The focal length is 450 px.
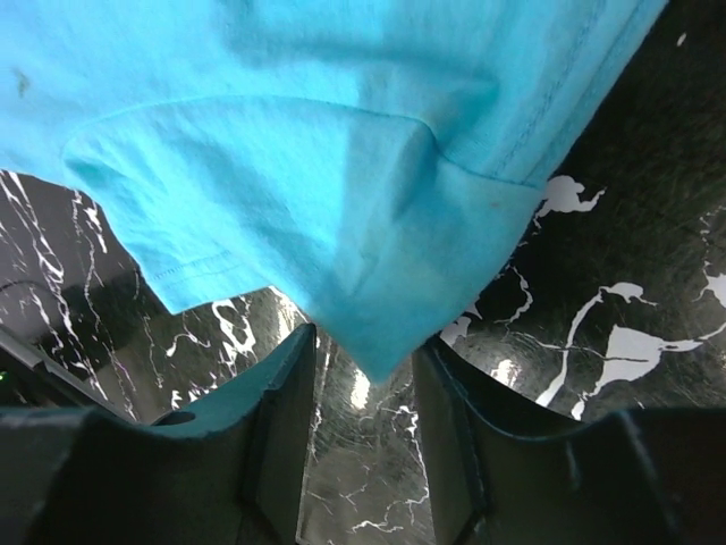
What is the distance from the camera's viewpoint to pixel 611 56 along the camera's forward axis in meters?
0.085

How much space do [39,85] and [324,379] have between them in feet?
0.560

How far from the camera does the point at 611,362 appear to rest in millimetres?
122

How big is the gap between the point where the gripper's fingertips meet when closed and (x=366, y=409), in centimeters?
5.5

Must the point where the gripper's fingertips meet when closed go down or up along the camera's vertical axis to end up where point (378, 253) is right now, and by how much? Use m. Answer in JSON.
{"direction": "up", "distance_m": 0.026}

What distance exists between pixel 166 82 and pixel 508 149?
11.3 cm

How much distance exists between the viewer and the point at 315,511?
26.8cm

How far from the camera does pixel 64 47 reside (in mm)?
163

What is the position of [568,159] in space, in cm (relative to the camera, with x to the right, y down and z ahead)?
(4.7, -2.7, 10.2)

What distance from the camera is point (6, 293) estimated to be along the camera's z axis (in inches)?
13.98

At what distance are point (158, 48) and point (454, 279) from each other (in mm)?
118

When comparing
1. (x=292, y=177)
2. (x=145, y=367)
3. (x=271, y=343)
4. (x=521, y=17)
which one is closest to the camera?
(x=521, y=17)

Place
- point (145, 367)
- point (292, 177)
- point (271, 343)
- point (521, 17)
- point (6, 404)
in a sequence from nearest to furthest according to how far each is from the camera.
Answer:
point (521, 17) → point (292, 177) → point (271, 343) → point (145, 367) → point (6, 404)

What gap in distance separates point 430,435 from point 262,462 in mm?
49

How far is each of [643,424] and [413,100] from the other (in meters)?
0.086

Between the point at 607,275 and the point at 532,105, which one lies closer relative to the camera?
the point at 532,105

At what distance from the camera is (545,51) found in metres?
0.086

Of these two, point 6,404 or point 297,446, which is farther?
point 6,404

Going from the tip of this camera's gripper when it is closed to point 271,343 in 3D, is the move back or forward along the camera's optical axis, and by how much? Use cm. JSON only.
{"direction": "forward", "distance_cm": 5.2}

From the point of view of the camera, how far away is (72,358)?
354 millimetres

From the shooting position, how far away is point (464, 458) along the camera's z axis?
0.070 m

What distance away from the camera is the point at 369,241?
120 mm

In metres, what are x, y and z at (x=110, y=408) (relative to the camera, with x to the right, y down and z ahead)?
(-0.215, 0.109, 0.368)

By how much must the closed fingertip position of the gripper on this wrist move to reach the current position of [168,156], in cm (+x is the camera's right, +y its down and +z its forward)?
(-6.6, -6.0, 0.0)

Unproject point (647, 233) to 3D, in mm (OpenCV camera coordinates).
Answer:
(65, -10, 102)

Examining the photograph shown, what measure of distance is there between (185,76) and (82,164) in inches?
3.09

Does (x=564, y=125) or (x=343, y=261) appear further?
(x=343, y=261)
